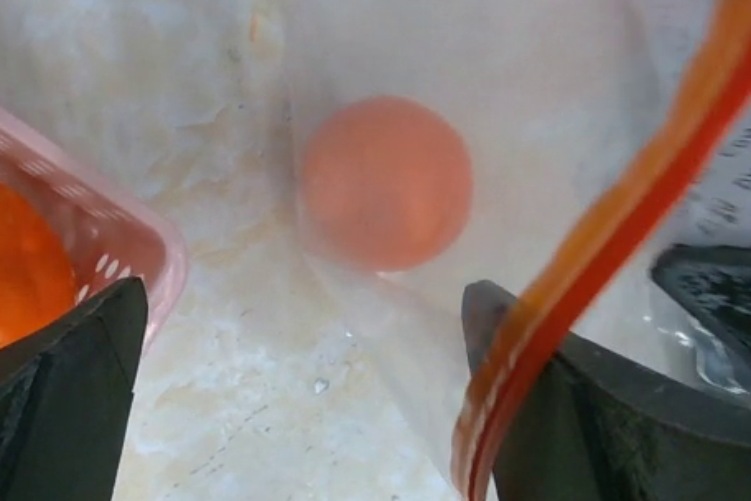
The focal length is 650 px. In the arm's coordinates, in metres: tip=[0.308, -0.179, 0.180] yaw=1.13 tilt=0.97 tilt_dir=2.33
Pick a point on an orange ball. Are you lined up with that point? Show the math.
Orange ball: at (386, 168)
Going straight down, the gripper lands at: (144, 261)
Offset right in the image: about 0.130 m
Offset up in the image: about 0.046 m
Image right, in the arm's axes = (cos(yaw), sin(yaw)) = (cos(1.13), sin(1.13)) = (0.427, 0.904)
Image up, in the arm's axes = (-sin(yaw), cos(yaw)) = (-0.904, 0.427)
Move = offset right * image right + offset up * image up = 0.130 * (0.427, 0.904) + 0.046 * (-0.904, 0.427) = (0.014, 0.137) m
New position = tip + move = (0.308, -0.179) + (0.014, 0.137) = (0.322, -0.042) m
Length of the move = sqrt(0.014^2 + 0.137^2) = 0.138 m
Lined up (within 0.02 m)? 0.138 >= 0.02, so no
